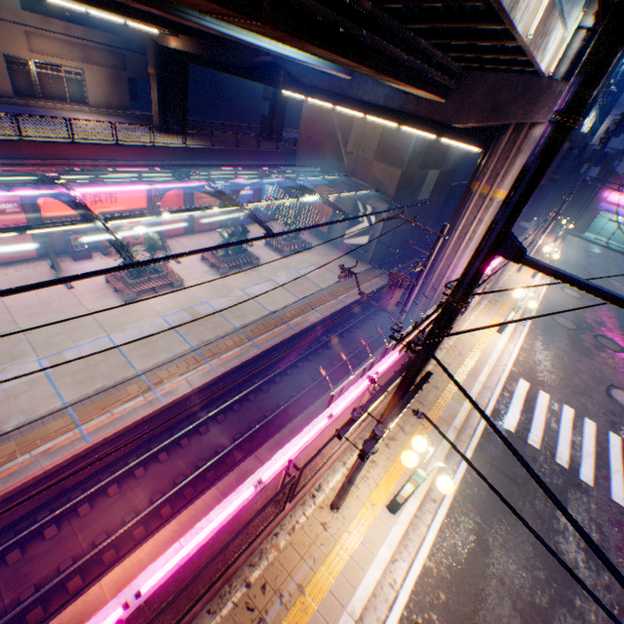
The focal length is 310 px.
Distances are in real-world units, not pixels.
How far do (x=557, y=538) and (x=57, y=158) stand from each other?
2804cm

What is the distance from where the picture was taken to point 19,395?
1323 cm

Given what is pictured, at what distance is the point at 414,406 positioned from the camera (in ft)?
31.2

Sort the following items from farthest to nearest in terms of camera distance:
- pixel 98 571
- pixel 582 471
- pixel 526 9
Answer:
pixel 98 571
pixel 582 471
pixel 526 9

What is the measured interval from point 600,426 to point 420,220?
98.1ft

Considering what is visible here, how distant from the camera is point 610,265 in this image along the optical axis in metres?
29.5

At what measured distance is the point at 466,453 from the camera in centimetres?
879

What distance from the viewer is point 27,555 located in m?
10.3

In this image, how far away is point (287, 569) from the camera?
18.5 feet

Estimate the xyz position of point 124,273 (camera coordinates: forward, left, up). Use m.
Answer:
(20.12, 12.11, 2.48)

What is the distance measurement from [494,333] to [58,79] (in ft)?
156

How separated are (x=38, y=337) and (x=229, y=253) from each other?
13.0 metres

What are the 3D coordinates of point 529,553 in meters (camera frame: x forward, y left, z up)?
(7.02, -4.90, -5.43)

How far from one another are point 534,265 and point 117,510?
15242mm

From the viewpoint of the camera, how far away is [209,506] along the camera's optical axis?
37.8ft

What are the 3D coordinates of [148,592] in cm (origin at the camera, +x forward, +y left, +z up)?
(486, 254, -437)

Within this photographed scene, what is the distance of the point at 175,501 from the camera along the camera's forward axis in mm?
12484

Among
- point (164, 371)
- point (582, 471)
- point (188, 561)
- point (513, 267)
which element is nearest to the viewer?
point (188, 561)

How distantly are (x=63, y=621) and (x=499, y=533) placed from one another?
38.5 feet

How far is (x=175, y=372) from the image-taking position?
627 inches

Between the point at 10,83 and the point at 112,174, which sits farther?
the point at 10,83

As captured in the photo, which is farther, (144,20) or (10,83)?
(10,83)

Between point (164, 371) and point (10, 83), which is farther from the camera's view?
point (10, 83)
